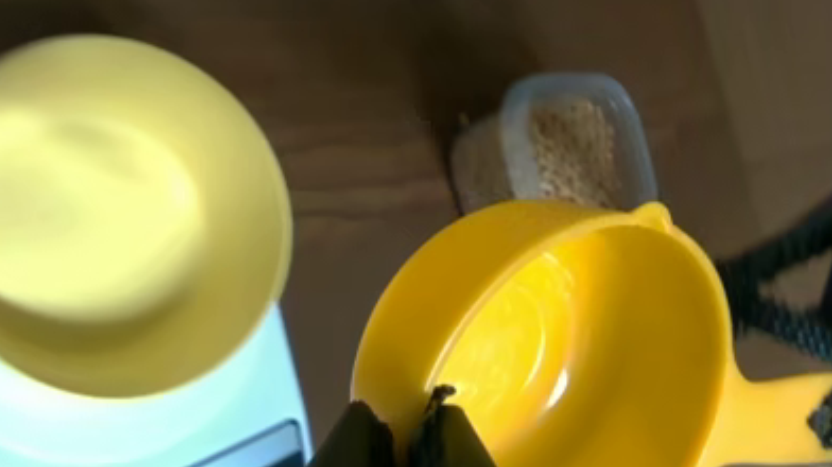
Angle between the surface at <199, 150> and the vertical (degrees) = 16
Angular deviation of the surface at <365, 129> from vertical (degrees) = 90
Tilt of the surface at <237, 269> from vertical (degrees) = 17
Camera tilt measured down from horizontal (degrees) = 44
